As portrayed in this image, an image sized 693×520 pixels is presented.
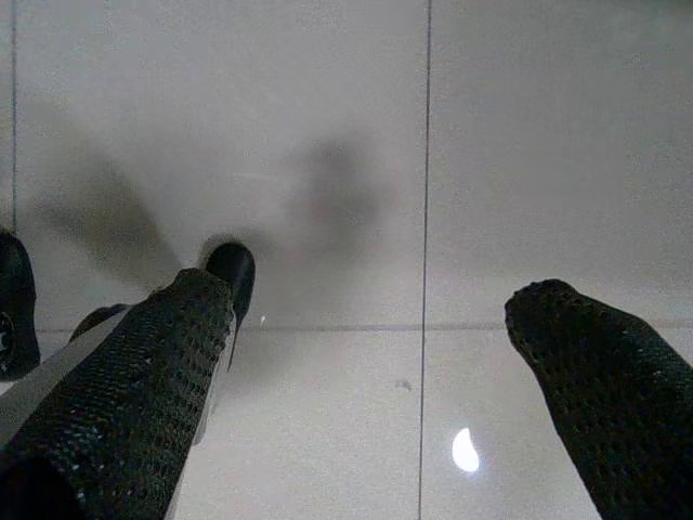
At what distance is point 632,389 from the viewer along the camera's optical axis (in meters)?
0.066

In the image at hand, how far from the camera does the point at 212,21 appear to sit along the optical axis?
1.849 feet

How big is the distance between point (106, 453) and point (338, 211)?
554 mm

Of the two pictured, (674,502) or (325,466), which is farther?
(325,466)

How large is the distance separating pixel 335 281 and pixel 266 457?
0.276 metres

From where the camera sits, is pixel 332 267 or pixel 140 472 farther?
pixel 332 267

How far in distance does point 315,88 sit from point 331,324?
0.323 m

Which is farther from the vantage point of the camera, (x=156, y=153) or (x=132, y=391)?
(x=156, y=153)

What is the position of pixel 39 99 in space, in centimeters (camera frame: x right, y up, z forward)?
(-38.6, 19.6, 55.1)

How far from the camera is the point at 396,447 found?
2.137ft

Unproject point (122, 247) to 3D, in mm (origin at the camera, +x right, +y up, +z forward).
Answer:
(-296, 9, 581)

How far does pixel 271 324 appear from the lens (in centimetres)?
61.1

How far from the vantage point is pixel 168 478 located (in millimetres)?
71

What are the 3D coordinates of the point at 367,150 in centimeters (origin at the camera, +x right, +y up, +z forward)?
(3.0, 14.2, 59.8)

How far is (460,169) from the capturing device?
617mm

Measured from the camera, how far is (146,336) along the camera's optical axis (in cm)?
6.9

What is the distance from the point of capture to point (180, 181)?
1.899ft

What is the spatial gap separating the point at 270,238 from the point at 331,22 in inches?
11.76

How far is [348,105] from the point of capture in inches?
23.20

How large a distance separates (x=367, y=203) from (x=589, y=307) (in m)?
0.534

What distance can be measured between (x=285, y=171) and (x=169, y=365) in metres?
0.537
